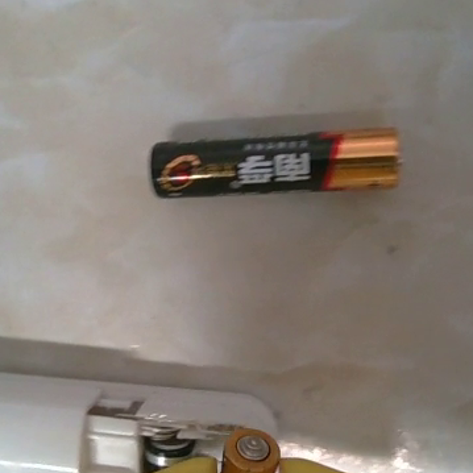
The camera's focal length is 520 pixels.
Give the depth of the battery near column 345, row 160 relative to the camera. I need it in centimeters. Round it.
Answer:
9
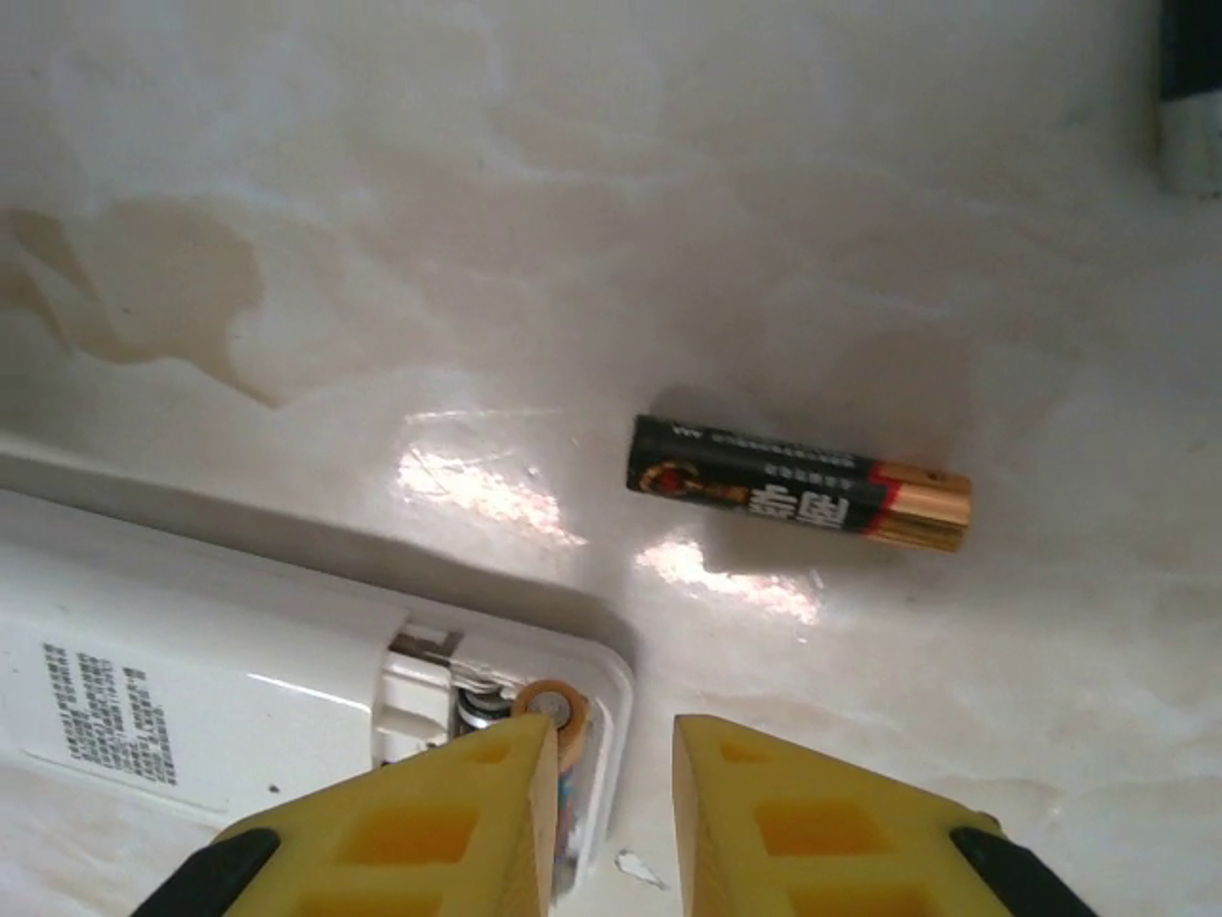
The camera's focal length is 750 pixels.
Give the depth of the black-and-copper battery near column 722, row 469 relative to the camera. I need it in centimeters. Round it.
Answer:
9
